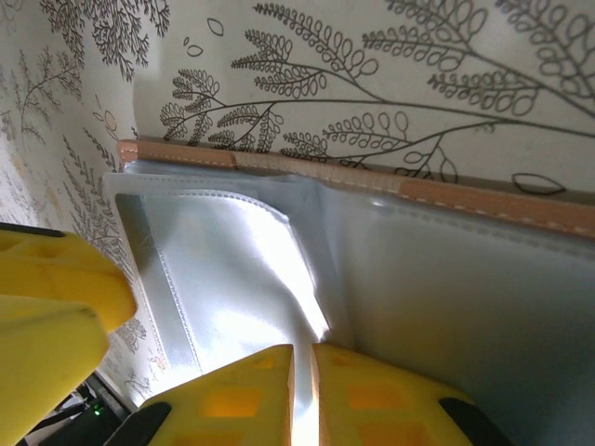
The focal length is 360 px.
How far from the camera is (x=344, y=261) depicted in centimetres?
7.8

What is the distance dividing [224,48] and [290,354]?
71 millimetres

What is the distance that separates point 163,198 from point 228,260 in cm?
2.6

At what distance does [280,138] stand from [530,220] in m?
0.05

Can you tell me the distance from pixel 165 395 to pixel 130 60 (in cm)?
9.3

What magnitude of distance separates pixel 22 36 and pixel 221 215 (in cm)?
14.1

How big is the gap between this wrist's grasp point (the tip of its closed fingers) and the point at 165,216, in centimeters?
5.7

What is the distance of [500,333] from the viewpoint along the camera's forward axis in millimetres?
61

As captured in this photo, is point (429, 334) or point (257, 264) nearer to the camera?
point (429, 334)

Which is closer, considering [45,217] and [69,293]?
[69,293]

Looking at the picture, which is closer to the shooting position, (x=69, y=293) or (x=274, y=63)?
(x=274, y=63)

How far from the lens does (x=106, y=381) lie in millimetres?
364

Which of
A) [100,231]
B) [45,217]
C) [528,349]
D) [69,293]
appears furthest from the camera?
[45,217]

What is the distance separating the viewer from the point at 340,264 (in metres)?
0.08

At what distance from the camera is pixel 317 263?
0.260 feet

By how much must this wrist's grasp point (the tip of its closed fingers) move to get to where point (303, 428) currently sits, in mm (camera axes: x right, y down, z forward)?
(0, 28, 19)

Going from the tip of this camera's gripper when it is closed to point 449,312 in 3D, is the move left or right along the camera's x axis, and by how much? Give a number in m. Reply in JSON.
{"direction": "right", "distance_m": 0.026}

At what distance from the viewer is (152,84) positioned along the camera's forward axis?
104mm

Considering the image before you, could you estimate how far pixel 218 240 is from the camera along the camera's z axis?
96 millimetres

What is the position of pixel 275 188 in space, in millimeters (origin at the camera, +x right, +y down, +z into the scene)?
(-5, -7, 77)

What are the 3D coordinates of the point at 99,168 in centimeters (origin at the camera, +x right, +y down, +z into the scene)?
(-8.6, -2.3, 15.5)

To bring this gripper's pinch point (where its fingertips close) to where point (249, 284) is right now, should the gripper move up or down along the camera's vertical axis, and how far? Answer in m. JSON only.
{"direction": "up", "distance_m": 0.019}

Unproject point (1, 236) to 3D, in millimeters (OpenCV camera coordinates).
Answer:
(-95, 4, 114)

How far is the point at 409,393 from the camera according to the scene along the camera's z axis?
66mm

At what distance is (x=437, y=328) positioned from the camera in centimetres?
6.9

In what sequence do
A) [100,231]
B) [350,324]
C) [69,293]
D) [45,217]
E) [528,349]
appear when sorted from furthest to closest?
[45,217] → [100,231] → [69,293] → [350,324] → [528,349]

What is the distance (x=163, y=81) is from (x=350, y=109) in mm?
61
